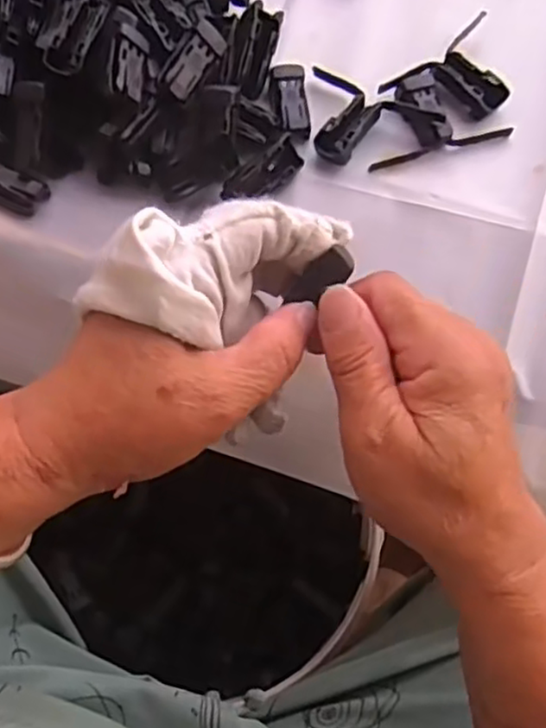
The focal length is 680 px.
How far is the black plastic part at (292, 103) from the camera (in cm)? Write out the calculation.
Endpoints: (286, 64), (296, 141)
Real size: about 4.4 cm
Apparent size = sqrt((296 - 286)^2 + (141 - 64)^2) = 78 px
Distance from the camera = focal length * real size / apparent size = 680 * 4.4 / 78 = 38.4 cm
